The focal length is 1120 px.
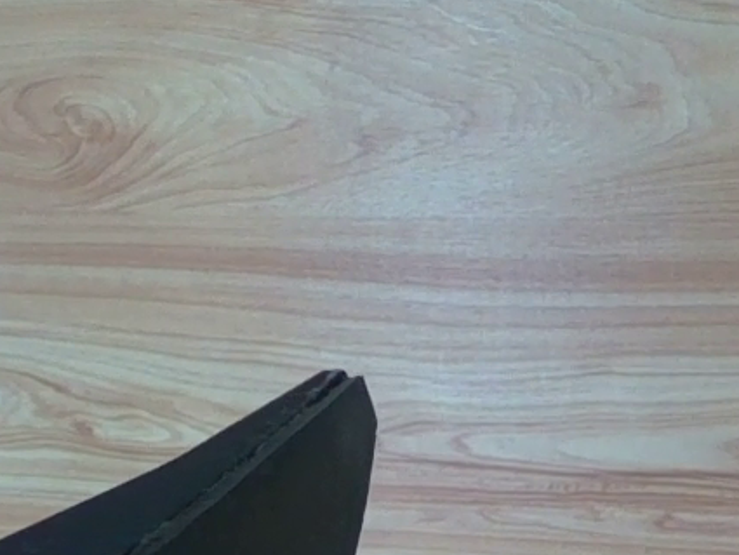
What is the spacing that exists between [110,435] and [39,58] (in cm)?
11.1

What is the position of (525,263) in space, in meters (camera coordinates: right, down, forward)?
(0.042, -0.004, 0.299)

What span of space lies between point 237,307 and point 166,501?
22.9 cm

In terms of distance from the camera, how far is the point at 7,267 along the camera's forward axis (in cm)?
35.9

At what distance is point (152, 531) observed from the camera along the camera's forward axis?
0.327 feet

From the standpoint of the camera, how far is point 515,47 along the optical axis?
0.287 meters

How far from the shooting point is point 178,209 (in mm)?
334

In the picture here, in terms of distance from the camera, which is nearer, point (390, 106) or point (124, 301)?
point (390, 106)

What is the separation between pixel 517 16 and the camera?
0.285m

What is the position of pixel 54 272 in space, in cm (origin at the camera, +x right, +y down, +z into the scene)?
(-8.8, -0.2, 35.3)

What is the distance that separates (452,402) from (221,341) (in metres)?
0.070

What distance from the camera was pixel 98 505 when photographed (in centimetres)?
10.9

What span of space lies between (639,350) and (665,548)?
2.29 inches

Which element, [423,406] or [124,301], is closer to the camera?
[423,406]

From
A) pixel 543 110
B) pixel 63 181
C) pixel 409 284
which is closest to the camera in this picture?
pixel 543 110

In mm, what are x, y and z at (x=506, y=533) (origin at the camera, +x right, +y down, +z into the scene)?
(40, 73, 321)

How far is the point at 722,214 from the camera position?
0.277 metres

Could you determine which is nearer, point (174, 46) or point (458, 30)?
point (458, 30)

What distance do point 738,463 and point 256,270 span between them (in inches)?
5.67

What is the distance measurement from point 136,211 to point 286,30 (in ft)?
0.228

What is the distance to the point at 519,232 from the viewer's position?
0.979 feet

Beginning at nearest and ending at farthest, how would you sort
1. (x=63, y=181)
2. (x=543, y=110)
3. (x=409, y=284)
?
(x=543, y=110) → (x=409, y=284) → (x=63, y=181)

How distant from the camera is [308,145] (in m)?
0.315
